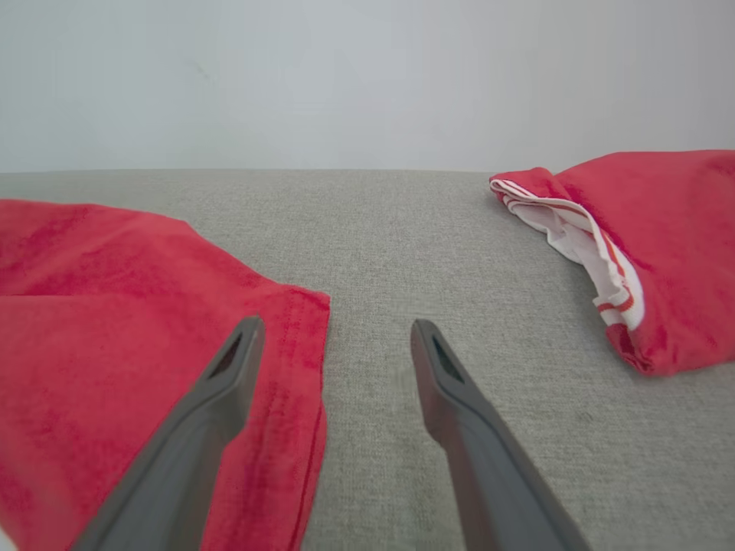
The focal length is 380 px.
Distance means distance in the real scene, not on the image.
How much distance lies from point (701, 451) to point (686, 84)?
22.97 inches

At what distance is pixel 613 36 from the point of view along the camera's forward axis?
0.50 m

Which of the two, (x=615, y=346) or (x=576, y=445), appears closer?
(x=576, y=445)

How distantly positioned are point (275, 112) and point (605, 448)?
22.36 inches

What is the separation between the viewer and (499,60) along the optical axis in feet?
1.71

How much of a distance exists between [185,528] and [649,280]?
0.20m

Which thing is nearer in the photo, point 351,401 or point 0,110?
point 351,401

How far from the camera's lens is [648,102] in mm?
543

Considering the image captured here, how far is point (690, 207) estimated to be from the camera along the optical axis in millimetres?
225

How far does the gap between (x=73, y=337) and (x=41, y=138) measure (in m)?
0.67

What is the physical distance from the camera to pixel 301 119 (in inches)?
22.29

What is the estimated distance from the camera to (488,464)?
0.214 feet

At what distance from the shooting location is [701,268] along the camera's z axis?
0.19 metres

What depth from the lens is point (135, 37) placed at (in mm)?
512

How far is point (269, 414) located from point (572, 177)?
0.26m

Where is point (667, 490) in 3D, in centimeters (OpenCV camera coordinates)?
(10.6, 7.6, 13.0)

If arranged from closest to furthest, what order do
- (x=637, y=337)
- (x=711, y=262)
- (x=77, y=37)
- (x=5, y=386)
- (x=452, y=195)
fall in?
1. (x=5, y=386)
2. (x=637, y=337)
3. (x=711, y=262)
4. (x=452, y=195)
5. (x=77, y=37)

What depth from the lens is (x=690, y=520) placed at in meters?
0.12

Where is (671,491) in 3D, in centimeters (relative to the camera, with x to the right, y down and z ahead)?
(10.7, 7.6, 13.0)

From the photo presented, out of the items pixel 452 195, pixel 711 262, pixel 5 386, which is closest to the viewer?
pixel 5 386

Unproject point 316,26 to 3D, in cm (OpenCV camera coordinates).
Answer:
(-6.9, -32.5, 50.6)

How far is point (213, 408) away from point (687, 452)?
173 mm

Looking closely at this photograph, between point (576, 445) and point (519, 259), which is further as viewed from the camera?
point (519, 259)
